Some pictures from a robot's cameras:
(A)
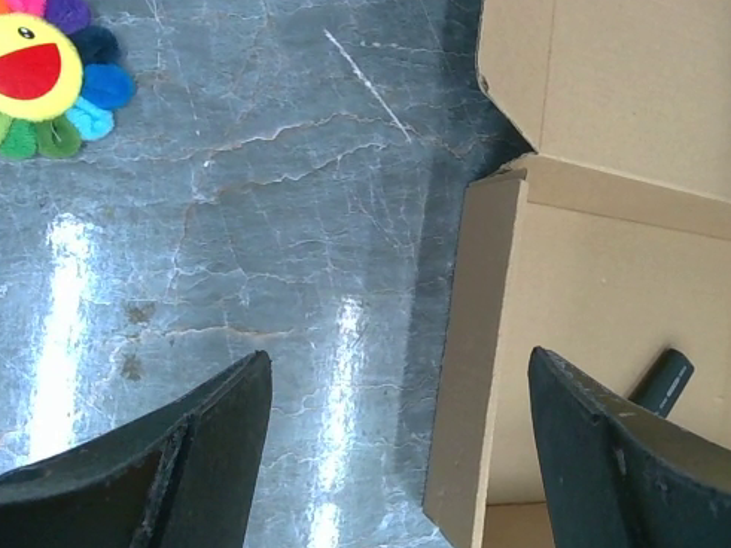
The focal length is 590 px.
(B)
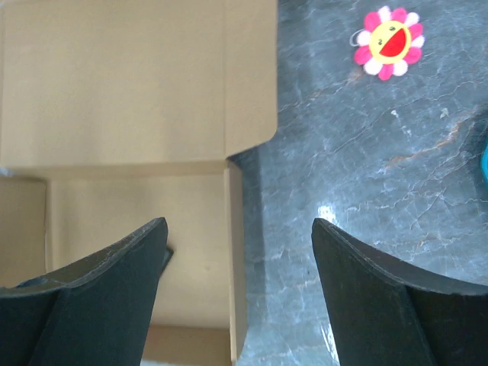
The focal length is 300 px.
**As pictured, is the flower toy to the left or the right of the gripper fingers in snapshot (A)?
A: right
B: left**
B

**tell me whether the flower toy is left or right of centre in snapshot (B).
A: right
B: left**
A

